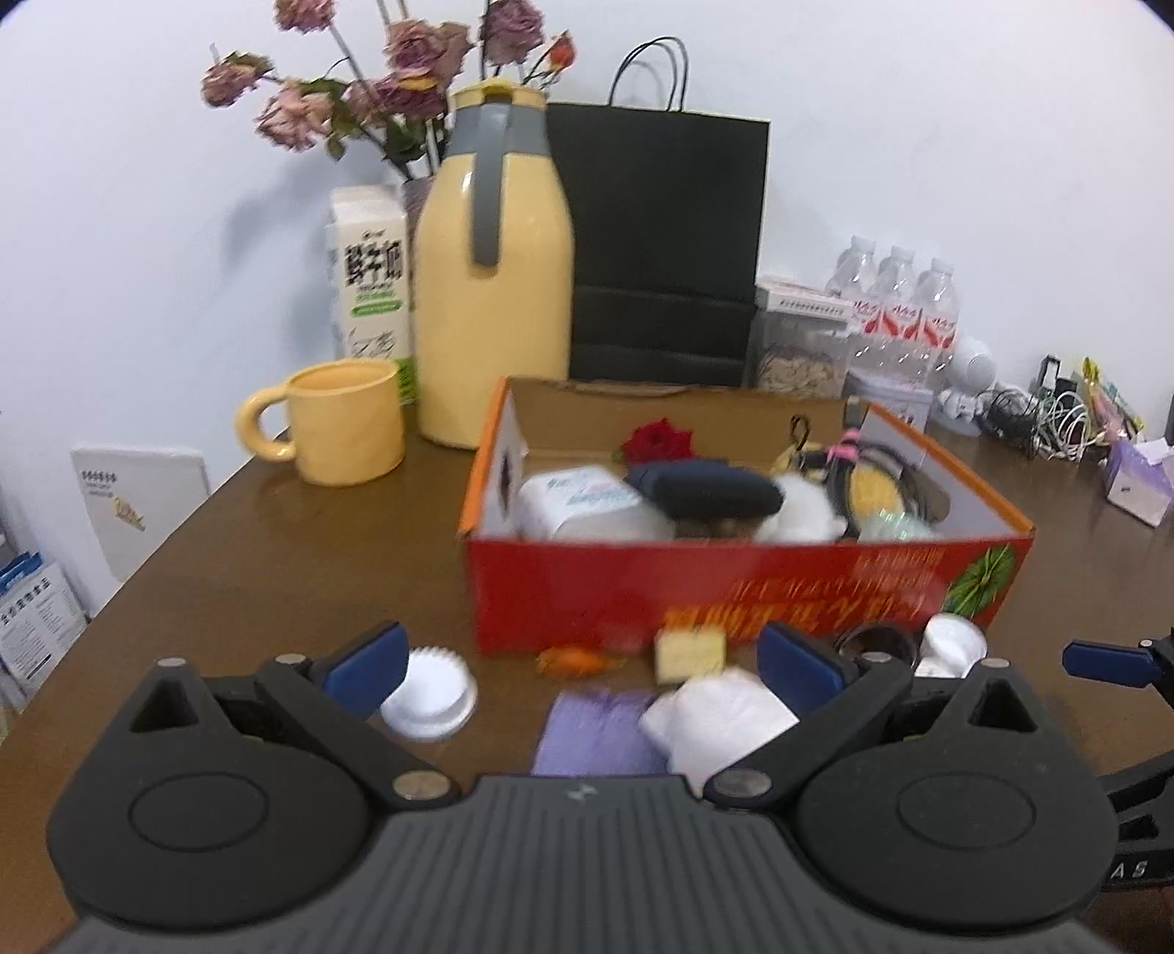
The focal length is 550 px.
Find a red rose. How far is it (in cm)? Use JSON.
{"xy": [654, 442], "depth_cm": 42.3}
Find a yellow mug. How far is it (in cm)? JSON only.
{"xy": [344, 412], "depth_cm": 37.2}
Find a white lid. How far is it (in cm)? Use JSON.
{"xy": [434, 700], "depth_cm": 20.9}
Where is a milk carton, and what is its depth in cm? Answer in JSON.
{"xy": [368, 223], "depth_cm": 45.6}
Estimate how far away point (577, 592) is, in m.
0.236
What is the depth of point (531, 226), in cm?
39.3
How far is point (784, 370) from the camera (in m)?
0.552
